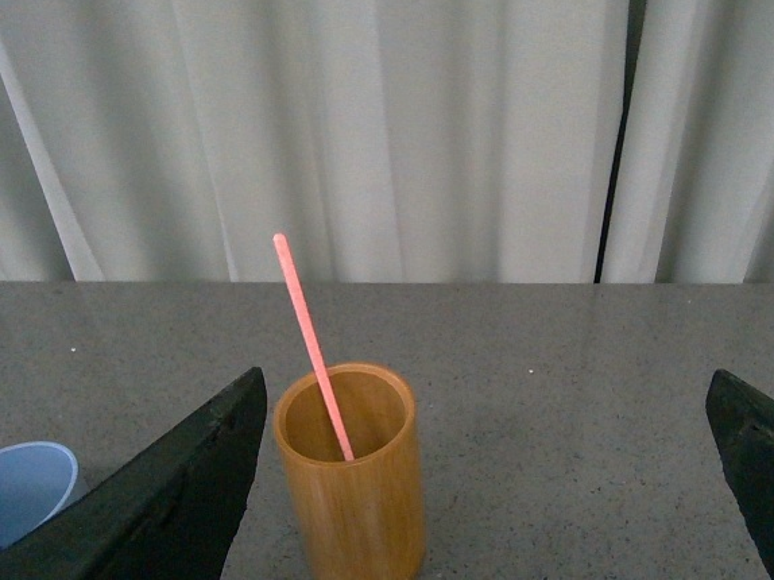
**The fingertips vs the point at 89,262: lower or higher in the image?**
lower

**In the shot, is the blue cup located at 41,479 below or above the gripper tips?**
below

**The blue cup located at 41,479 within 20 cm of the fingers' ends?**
no

